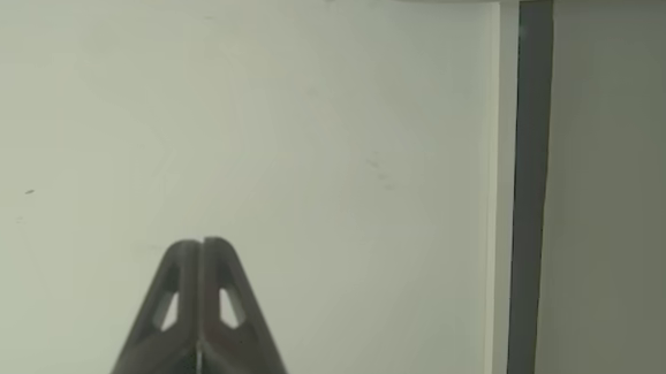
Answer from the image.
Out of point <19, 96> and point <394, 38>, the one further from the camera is point <394, 38>.
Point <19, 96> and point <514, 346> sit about 0.682 meters from each other.
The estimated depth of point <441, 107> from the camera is 0.682 meters.
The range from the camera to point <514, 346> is 0.791 meters.
